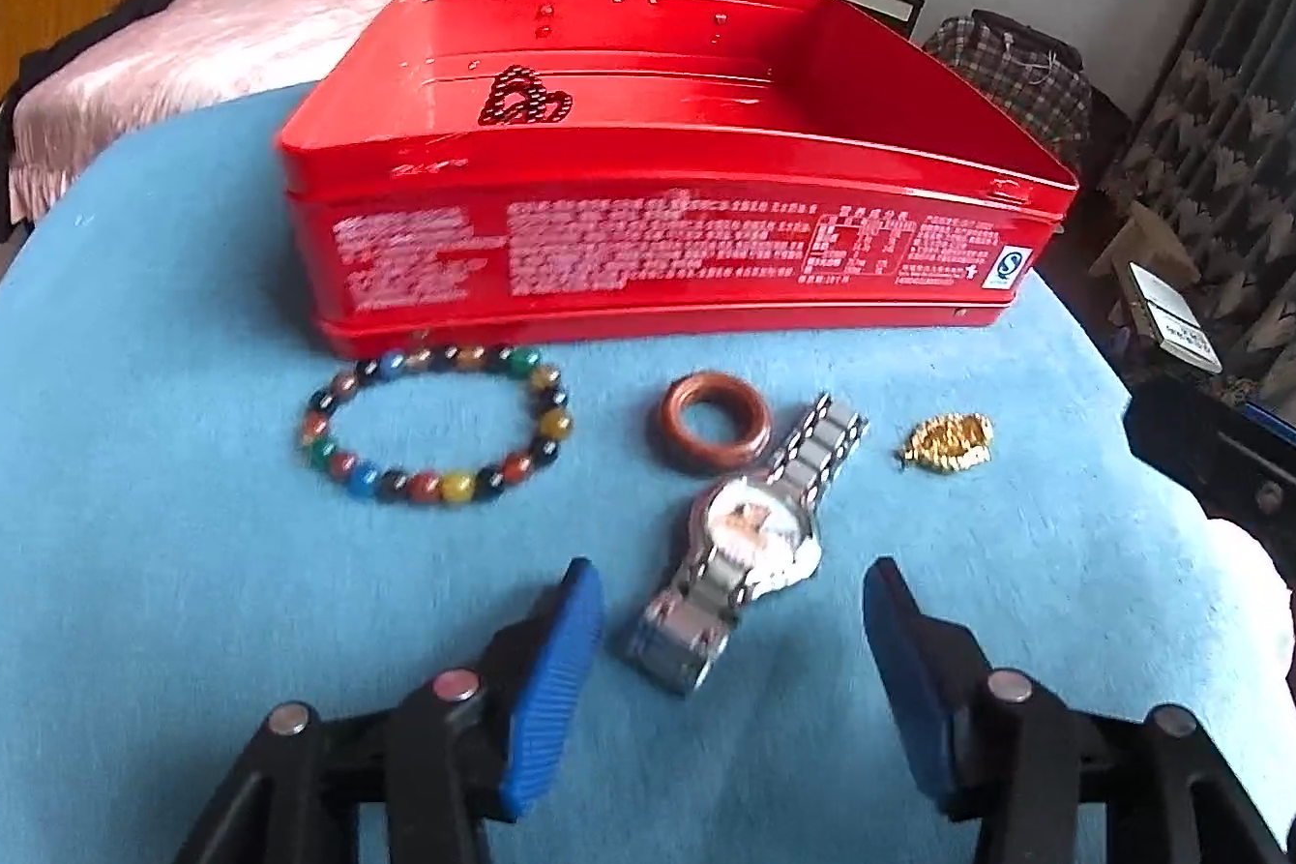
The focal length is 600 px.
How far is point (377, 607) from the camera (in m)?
0.11
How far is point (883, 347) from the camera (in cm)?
19.4
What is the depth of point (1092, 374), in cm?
21.8
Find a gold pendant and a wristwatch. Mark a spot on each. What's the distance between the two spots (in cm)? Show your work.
Gold pendant: pixel (949, 442), depth ≈ 16.7 cm
Wristwatch: pixel (750, 525), depth ≈ 12.5 cm
Gap in the image plane ≈ 6.2 cm
Depth gap = 16.7 - 12.5 = 4.2 cm
Total distance = √(gap in the image plane² + depth gap²) = √(6.2² + 4.2²) = 7.5 cm
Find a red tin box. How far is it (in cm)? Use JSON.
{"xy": [760, 158], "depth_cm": 13.3}
